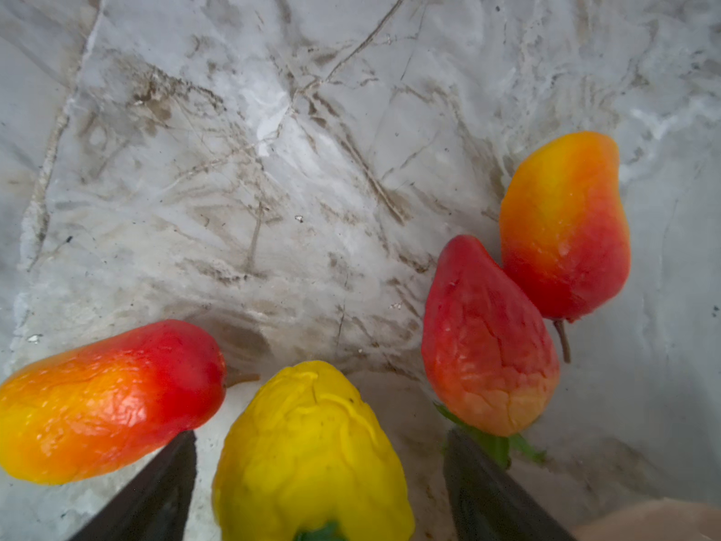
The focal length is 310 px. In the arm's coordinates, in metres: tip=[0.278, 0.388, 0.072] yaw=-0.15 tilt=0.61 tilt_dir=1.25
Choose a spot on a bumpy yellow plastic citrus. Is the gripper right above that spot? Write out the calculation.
Bumpy yellow plastic citrus: pixel (306, 454)
Spot straight below the gripper: (318, 444)
Gap right in the picture ≈ -0.004 m
Gap up in the picture ≈ 0.000 m
Picture right, in the arm's axes = (cos(yaw), sin(yaw)) = (cos(-0.15), sin(-0.15)) = (0.989, -0.149)
Picture up, in the arm's axes = (-sin(yaw), cos(yaw)) = (0.149, 0.989)
Move = gap right · picture right + gap up · picture up = -0.004 · (0.989, -0.149) + 0.000 · (0.149, 0.989) = (-0.004, 0.001) m
Target = tip + move = (0.278, 0.388) + (-0.004, 0.001) = (0.274, 0.389) m
Length of the move = √((-0.004)² + 0.001²) = 0.004 m
Lined up (within 0.02 m)? 0.004 < 0.02, so yes
